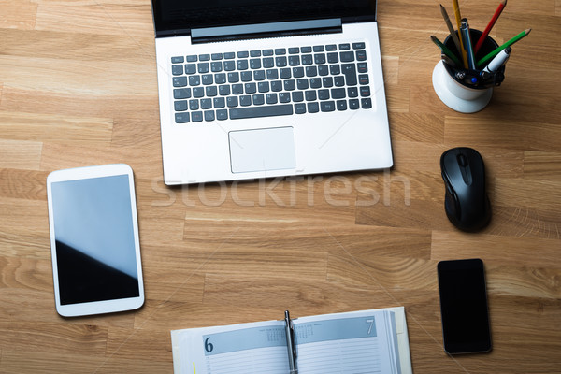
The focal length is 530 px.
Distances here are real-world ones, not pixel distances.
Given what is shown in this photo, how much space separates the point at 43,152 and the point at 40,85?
0.44 feet

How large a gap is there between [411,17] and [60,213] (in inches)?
30.5

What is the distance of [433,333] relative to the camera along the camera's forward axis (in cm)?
97

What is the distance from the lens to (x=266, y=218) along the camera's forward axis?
1.00 meters

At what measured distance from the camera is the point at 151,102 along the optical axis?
1030 millimetres

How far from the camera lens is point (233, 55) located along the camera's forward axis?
102 centimetres

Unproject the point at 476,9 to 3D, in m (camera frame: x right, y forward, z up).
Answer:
(0.39, 1.06, 0.35)

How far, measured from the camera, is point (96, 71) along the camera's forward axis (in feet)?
3.41

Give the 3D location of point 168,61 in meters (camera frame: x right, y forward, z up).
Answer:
(-0.21, 1.02, 0.24)

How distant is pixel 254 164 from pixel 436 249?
372mm

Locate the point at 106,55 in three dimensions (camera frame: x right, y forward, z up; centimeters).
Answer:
(-34, 104, 26)

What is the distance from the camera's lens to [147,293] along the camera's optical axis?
974 millimetres

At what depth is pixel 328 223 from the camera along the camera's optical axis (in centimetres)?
100

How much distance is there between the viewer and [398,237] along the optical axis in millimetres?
999

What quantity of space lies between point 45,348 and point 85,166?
0.34 m

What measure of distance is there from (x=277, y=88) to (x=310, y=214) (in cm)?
25

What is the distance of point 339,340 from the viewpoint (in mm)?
961

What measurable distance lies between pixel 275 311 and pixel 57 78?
61 centimetres
